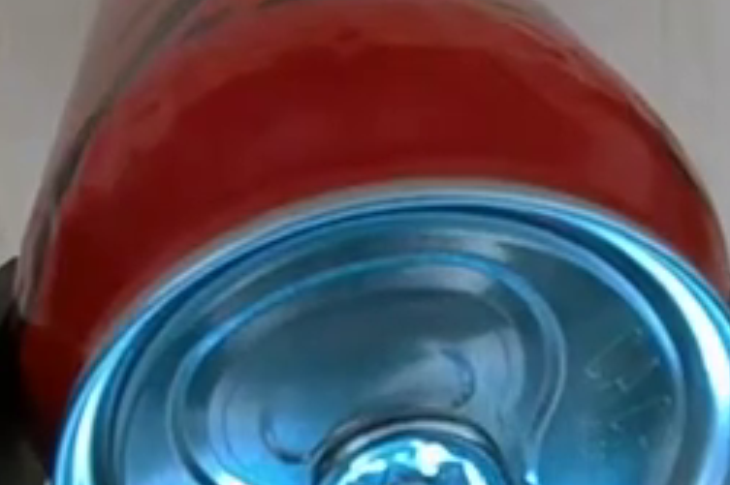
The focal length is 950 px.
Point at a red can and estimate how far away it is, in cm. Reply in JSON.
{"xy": [327, 74], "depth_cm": 7.3}
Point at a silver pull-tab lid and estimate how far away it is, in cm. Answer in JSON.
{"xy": [411, 445], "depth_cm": 7.3}
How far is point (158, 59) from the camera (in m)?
0.083
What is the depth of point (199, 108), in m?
0.074
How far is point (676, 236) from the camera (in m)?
0.072
